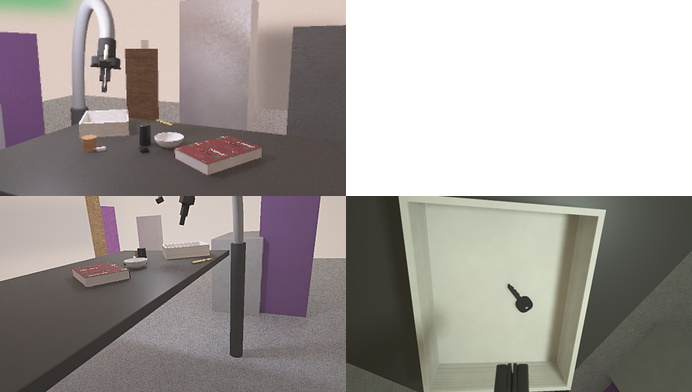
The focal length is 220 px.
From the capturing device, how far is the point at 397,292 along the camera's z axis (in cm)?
26.9

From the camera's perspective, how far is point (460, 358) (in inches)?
12.19

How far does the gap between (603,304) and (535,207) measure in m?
0.17

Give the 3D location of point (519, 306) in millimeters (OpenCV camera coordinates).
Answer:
(1, 16, 286)

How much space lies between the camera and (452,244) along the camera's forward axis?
25.2 cm

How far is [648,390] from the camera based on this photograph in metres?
1.11

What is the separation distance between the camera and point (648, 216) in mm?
265

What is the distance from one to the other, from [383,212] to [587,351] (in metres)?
0.32

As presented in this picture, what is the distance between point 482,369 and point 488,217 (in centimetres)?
19.8

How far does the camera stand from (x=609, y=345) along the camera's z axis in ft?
4.28

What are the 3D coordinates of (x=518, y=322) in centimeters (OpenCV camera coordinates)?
(-0.1, 3.8, 29.8)

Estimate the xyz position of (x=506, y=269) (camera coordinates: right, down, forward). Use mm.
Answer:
(-15, -29, 269)

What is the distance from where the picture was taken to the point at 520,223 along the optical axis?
0.25 metres

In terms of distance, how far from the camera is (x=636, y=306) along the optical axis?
31.1 centimetres

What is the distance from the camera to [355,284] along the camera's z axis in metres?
0.26

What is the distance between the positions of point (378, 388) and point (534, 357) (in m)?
1.30
